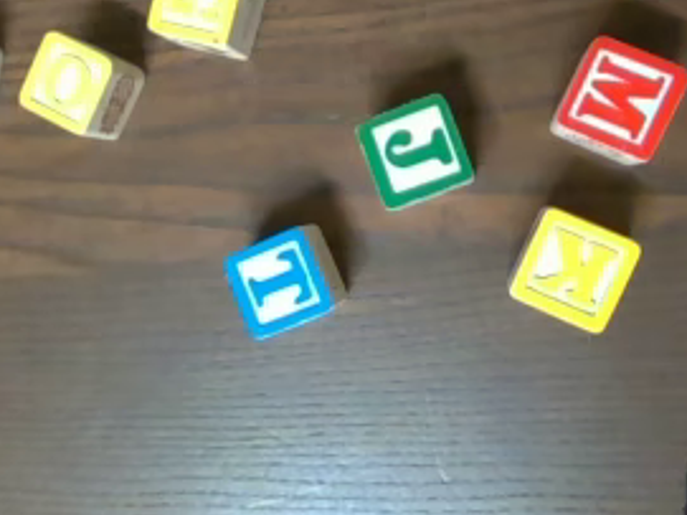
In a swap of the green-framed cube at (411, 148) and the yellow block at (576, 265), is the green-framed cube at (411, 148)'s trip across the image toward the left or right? right
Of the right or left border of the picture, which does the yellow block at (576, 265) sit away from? left
